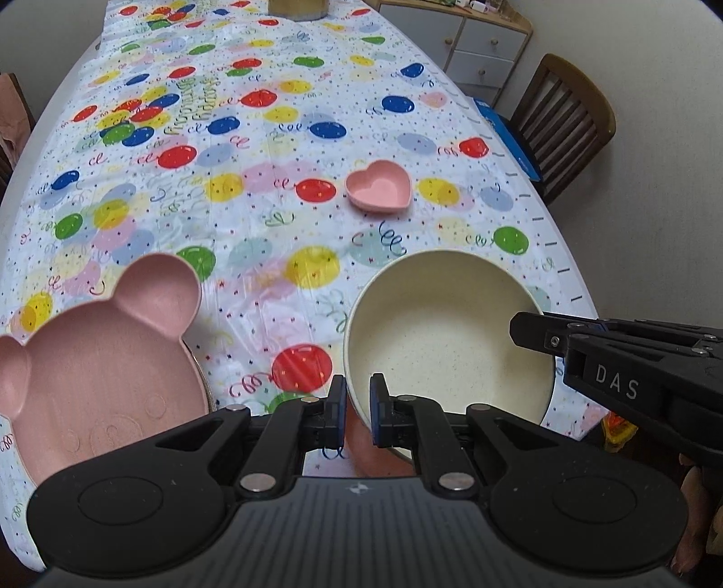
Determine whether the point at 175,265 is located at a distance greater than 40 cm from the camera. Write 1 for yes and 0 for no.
0
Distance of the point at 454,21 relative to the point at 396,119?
70.8 cm
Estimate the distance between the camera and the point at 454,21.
72.7 cm
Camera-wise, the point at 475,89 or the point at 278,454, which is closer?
the point at 278,454
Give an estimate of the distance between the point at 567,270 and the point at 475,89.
100.2 cm
